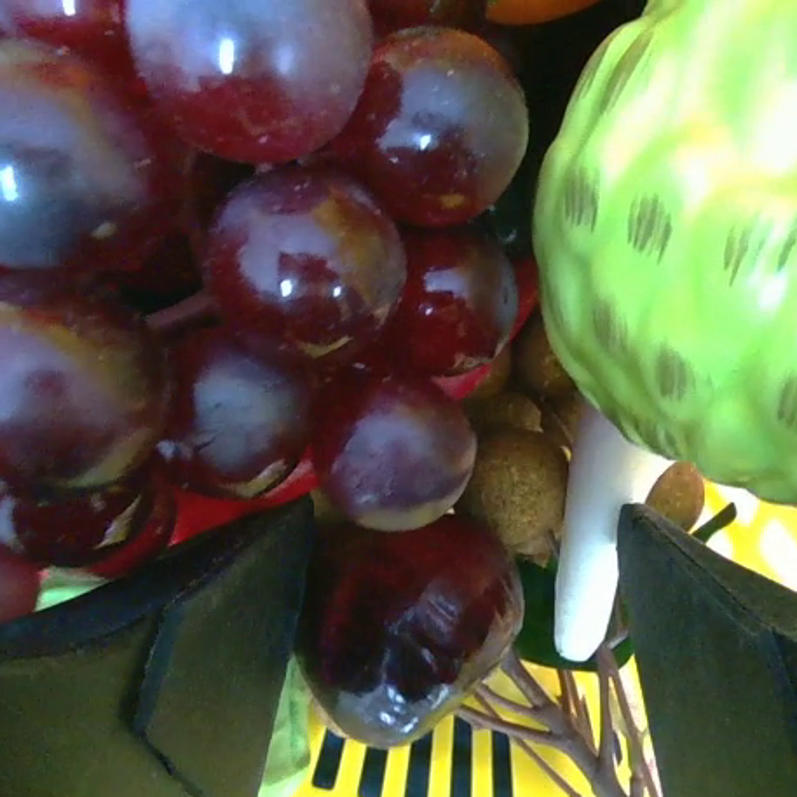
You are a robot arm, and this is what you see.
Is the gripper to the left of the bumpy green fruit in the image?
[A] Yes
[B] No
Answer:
[A] Yes
